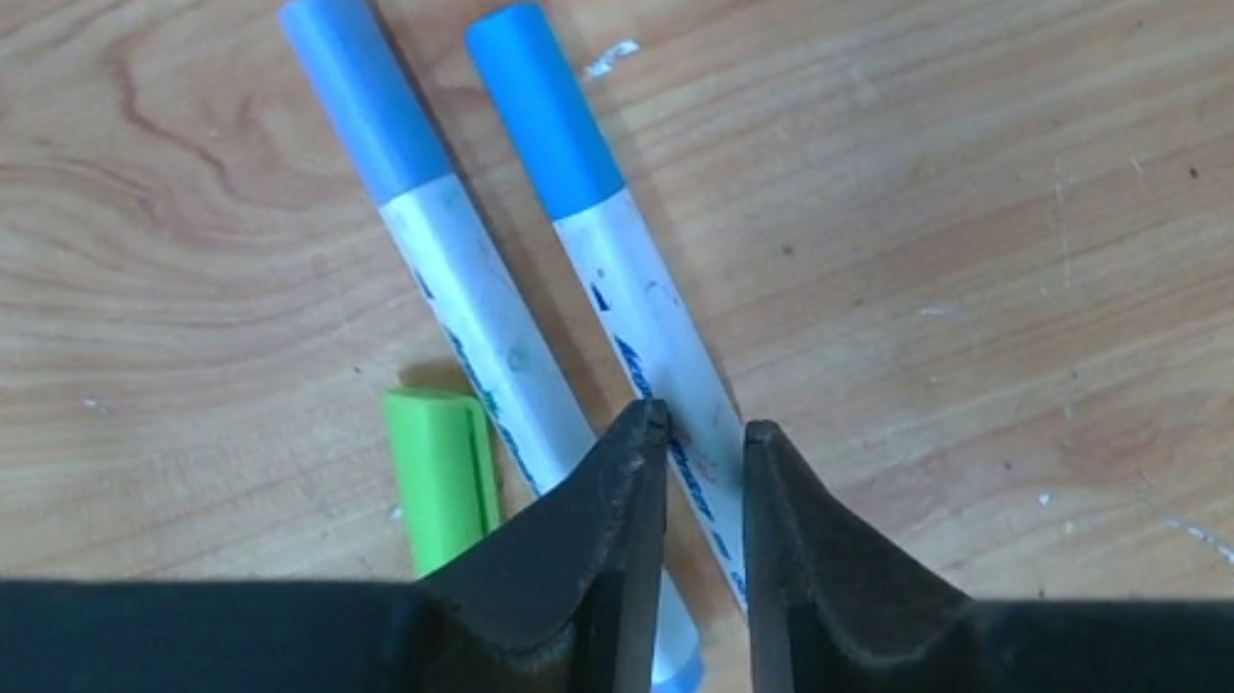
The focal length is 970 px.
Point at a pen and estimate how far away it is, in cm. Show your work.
Position in the image: (630, 292)
Opposite edges: (600, 319), (673, 283)
Span in pixels = √((673 − 600)² + (319 − 283)²) = 81 px
Physical span ≈ 1.3 cm
Depth = focal length × physical span ÷ span in pixels = 970 × 1.3 ÷ 81 = 15.6 cm
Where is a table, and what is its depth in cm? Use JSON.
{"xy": [1087, 205], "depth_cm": 16.1}
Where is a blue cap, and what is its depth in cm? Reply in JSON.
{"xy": [539, 82], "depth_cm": 13.9}
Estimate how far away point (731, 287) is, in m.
0.156
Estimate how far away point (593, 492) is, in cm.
10.6
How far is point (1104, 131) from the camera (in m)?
0.159
